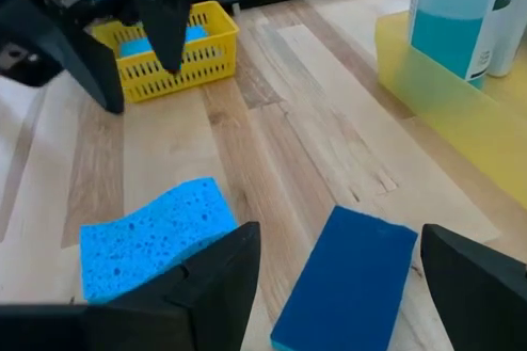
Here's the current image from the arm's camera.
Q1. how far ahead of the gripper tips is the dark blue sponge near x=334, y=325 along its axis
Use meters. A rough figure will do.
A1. 0.06 meters

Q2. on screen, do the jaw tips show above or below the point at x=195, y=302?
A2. above

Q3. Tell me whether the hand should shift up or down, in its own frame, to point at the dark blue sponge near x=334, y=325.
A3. down

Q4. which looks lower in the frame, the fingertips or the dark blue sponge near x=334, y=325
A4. the dark blue sponge near x=334, y=325

